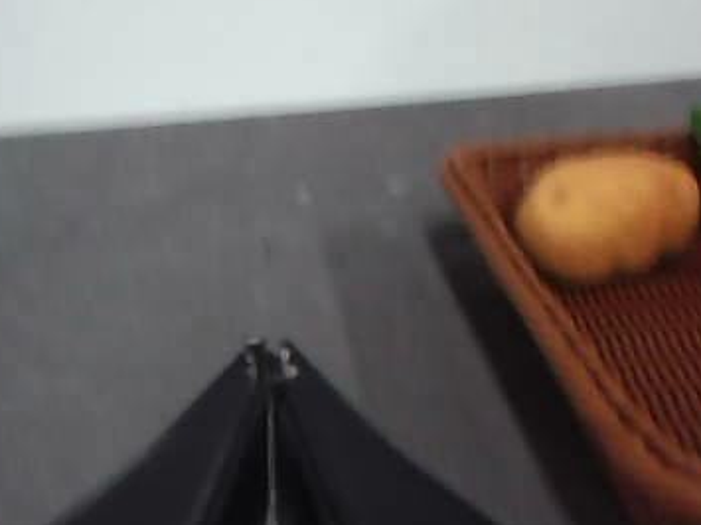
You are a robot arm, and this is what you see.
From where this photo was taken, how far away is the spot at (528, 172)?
495 mm
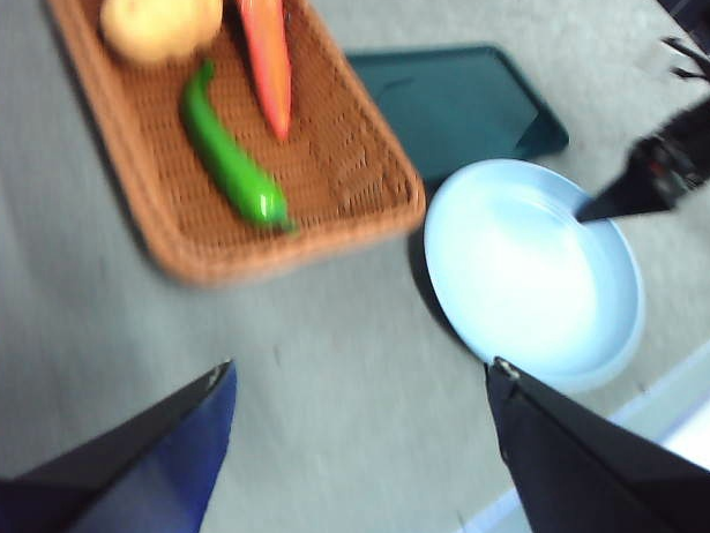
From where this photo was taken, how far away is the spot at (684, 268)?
561 mm
